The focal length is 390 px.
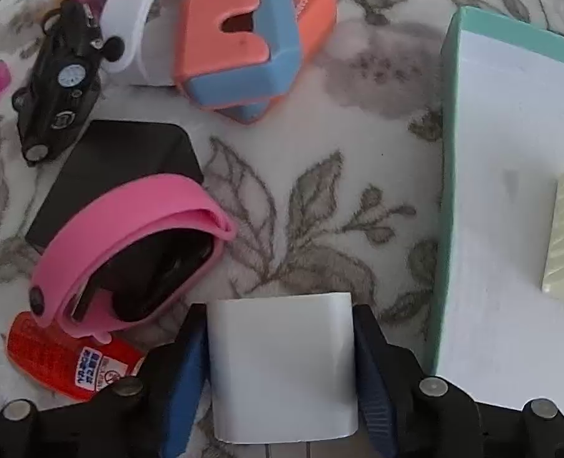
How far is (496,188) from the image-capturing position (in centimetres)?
13.4

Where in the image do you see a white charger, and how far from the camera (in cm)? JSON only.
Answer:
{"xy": [282, 365], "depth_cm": 10.1}

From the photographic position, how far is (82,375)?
0.349ft

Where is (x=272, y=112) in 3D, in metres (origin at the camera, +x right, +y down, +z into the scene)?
(-0.004, -0.047, 0.148)

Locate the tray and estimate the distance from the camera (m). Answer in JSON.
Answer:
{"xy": [450, 173], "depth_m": 0.112}

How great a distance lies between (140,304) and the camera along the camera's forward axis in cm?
11.8

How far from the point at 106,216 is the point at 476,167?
0.430ft

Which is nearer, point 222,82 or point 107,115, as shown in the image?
point 222,82

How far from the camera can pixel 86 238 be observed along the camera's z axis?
0.282 ft

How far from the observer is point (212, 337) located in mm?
107

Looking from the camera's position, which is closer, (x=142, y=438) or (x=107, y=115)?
(x=142, y=438)

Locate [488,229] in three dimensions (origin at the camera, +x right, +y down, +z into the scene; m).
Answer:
(0.078, 0.001, 0.130)

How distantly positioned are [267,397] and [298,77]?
0.402 ft

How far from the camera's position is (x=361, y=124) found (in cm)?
14.6

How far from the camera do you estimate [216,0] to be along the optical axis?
0.116 meters

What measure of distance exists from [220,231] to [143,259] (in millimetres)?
26

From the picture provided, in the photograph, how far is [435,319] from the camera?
107 millimetres

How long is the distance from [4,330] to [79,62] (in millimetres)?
114

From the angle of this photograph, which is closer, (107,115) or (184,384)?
(184,384)
